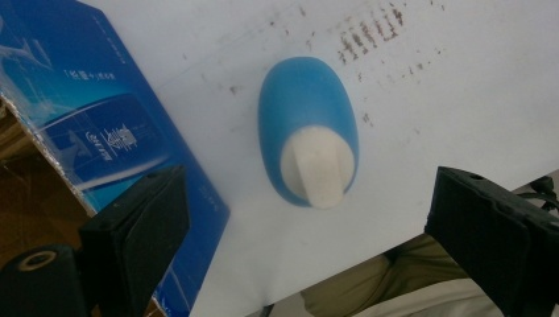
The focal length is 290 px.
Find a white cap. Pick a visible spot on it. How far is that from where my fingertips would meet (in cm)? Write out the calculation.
Where the fingertips would meet: at (304, 177), depth ≈ 11.4 cm
White cap: at (317, 155), depth ≈ 12.0 cm
Ahead = object depth − fingertip depth = 12.0 − 11.4 = 0.6 cm
Right of the fingertips ≈ 0.6 cm
Down from the fingertips ≈ -0.9 cm
Straight-line distance = √(ahead² + right² + down²) = √(0.6² + 0.6² + (-0.9)²) = 1.2 cm
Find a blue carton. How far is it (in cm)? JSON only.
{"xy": [78, 95], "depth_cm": 18.6}
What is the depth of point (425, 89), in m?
0.303
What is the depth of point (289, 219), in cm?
34.2
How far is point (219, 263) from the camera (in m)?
0.356
